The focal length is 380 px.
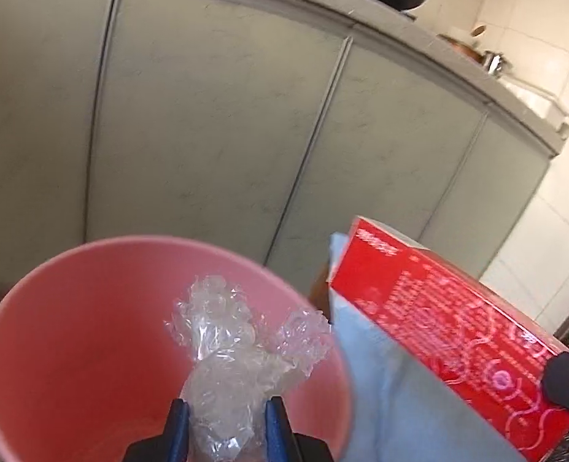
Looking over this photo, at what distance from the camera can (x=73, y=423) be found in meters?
0.27

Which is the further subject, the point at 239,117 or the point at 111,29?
the point at 239,117

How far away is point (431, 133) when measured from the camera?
2.571 ft

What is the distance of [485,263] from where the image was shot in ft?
3.69

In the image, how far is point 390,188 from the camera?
32.96 inches

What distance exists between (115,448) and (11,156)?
533 millimetres

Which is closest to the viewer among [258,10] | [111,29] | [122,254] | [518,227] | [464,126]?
[122,254]

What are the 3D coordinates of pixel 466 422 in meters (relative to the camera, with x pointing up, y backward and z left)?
(-0.140, -0.247, -0.150)

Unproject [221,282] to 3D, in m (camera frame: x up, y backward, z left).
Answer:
(-0.022, -0.162, 0.027)

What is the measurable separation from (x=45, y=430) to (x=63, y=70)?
0.53 meters

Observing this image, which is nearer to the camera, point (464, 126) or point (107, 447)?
point (107, 447)

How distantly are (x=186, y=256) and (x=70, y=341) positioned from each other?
0.12m

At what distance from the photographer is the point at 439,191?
2.906 ft

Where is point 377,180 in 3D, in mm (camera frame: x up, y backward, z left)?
(117, -815, -203)

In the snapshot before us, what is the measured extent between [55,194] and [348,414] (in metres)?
0.64

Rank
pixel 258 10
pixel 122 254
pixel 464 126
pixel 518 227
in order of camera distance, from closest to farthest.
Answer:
pixel 122 254 → pixel 258 10 → pixel 464 126 → pixel 518 227

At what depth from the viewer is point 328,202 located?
0.81 m

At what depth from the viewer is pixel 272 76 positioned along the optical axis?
2.053ft

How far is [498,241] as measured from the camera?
3.529ft

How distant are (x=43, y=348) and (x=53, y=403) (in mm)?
57

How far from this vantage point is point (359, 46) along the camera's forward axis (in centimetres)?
63.3

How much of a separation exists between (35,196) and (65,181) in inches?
2.60

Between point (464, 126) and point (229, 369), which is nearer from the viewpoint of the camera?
point (229, 369)
